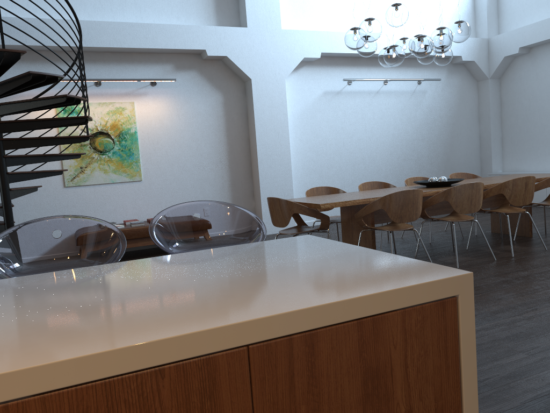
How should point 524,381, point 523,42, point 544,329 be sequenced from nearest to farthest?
1. point 524,381
2. point 544,329
3. point 523,42

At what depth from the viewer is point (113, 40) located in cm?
680

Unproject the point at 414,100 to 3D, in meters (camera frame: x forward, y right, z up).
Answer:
(9.36, 2.75, 2.08)

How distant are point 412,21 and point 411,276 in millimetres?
9158

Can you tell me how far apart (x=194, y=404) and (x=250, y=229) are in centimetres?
138

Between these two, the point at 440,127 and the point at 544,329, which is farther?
the point at 440,127

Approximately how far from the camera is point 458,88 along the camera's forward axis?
9.79 metres

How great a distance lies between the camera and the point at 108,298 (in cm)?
122

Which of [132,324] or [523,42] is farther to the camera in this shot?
[523,42]

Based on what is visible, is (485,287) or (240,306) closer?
(240,306)

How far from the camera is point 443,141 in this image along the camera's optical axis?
31.8ft

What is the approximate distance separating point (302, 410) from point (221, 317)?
0.27 m

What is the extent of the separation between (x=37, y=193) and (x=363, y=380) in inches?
266

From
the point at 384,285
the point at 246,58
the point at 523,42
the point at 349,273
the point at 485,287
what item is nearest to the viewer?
the point at 384,285

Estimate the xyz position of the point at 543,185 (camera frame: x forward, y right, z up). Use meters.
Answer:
(5.43, 3.06, 0.24)

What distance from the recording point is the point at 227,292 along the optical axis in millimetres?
1200

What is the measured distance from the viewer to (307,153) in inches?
334

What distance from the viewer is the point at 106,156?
7.12m

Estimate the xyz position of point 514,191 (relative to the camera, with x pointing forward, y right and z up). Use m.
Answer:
(5.05, 2.54, 0.16)

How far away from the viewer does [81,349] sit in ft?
2.88

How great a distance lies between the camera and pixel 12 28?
20.6ft

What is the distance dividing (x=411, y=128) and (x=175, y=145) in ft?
15.3

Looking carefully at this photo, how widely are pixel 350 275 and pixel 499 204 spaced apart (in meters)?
5.57
